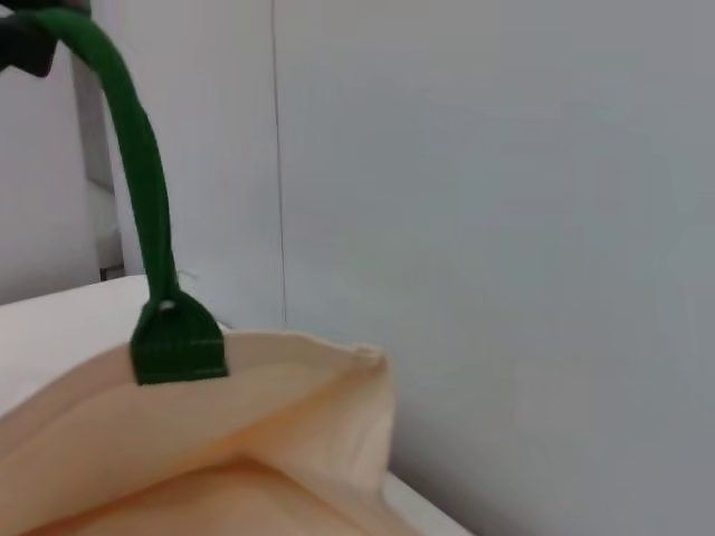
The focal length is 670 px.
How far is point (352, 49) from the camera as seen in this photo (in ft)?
1.523

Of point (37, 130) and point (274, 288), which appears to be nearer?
point (274, 288)

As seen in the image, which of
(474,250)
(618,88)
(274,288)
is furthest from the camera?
(274,288)

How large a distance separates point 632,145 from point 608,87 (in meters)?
0.030

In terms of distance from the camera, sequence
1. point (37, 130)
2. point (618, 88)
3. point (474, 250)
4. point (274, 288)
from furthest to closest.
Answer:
point (37, 130) > point (274, 288) > point (474, 250) > point (618, 88)

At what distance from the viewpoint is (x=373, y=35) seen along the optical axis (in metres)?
0.445

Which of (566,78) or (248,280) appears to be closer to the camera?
(566,78)

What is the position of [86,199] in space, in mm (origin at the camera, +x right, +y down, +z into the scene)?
(-351, -89, 859)

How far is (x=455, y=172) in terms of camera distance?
418 mm

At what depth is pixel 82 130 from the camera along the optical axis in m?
0.836

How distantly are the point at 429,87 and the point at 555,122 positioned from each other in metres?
0.094

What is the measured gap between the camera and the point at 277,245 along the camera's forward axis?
1.986 feet

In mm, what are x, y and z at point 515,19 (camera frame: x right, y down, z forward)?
(79, -132, 359)

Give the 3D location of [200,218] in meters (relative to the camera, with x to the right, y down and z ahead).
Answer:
(-0.173, -0.054, 0.713)

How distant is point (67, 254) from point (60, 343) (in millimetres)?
236

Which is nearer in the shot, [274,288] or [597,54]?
[597,54]

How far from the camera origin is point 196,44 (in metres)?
0.633

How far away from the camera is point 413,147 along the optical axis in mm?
441

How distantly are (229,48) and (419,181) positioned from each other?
24.9 centimetres

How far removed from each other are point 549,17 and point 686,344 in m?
0.176

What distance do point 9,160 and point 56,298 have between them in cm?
17.6

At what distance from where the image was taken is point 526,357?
1.337 ft

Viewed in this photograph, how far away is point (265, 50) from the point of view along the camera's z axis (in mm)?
546
